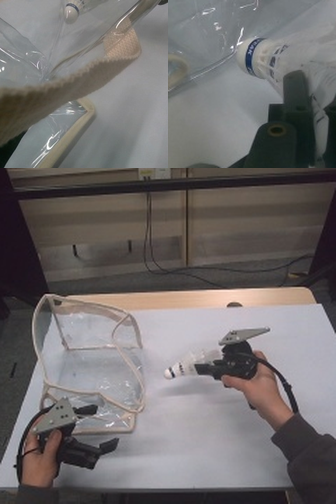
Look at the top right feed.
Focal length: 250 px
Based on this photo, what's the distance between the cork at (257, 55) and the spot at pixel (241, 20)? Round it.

13 centimetres

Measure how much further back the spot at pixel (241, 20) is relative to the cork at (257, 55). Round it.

12 centimetres

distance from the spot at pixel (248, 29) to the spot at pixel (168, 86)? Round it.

10 centimetres

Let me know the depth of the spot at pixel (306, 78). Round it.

11 centimetres

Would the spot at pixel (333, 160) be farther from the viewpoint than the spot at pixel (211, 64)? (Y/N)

N

